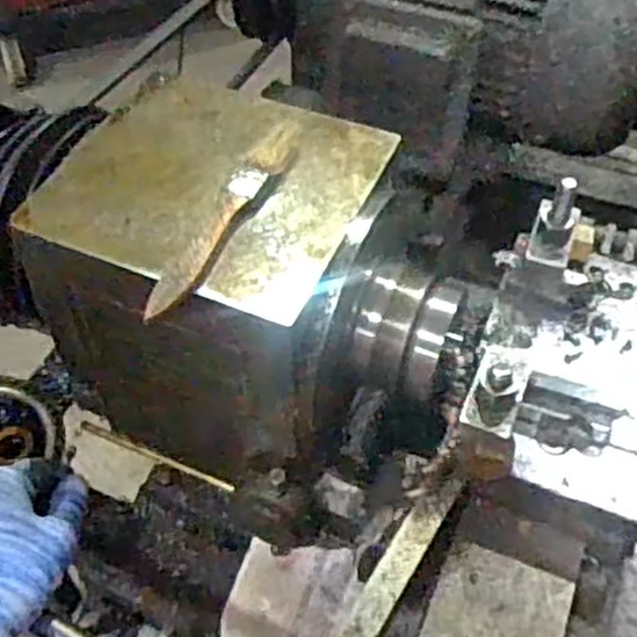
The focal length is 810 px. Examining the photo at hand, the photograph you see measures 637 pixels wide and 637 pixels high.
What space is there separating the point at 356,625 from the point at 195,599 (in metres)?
0.266

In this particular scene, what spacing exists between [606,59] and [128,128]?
0.380 m

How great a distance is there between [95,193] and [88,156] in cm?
3.3

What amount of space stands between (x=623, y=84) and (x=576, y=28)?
0.194ft

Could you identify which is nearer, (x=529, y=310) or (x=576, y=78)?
(x=529, y=310)

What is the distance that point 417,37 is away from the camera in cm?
61.4

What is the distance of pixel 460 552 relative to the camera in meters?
0.466

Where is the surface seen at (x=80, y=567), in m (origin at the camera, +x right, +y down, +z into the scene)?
(-0.182, 0.189, 0.636)

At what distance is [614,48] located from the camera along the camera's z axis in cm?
62.3

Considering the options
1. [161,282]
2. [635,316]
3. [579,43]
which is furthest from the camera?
[579,43]

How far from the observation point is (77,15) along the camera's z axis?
2101 mm

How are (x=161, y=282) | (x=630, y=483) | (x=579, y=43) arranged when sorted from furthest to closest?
(x=579, y=43)
(x=630, y=483)
(x=161, y=282)

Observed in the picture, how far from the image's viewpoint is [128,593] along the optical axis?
2.121 feet

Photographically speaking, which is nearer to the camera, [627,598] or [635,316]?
[627,598]

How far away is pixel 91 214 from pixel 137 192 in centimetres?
3.0

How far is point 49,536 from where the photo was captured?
17.86 inches

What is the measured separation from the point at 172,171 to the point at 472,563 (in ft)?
0.906

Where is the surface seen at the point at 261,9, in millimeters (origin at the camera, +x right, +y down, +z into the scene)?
(-55, -302, 773)

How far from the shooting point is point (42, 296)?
1.761 ft

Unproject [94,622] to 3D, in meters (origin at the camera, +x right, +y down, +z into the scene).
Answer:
(-0.172, 0.231, 0.640)

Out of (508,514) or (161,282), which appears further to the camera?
(508,514)

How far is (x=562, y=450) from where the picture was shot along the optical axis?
45.9cm

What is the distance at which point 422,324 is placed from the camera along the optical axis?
453 millimetres
